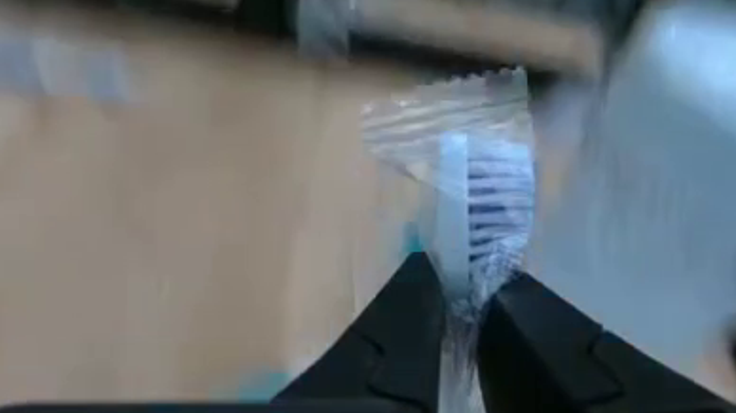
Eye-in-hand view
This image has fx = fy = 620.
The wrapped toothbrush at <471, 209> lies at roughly nine centimetres from the camera.
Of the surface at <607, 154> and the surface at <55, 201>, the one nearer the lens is the surface at <607, 154>.
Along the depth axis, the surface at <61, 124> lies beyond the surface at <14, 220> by seven centimetres.
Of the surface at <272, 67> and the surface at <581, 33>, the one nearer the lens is the surface at <272, 67>.
